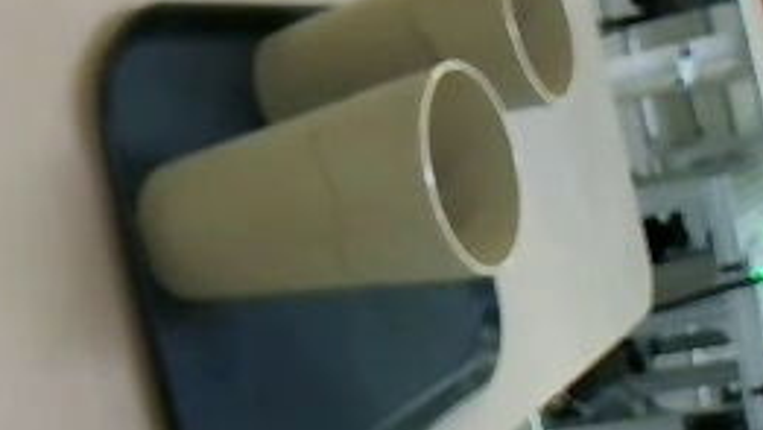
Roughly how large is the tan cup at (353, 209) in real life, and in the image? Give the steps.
Real size: about 16.8 cm
Endpoints: (160, 280), (514, 150)
Size in pixels = sqrt((514 - 160)^2 + (280 - 150)^2) = 377 px
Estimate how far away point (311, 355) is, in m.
0.56
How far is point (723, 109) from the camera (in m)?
3.15
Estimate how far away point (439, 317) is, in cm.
69.6
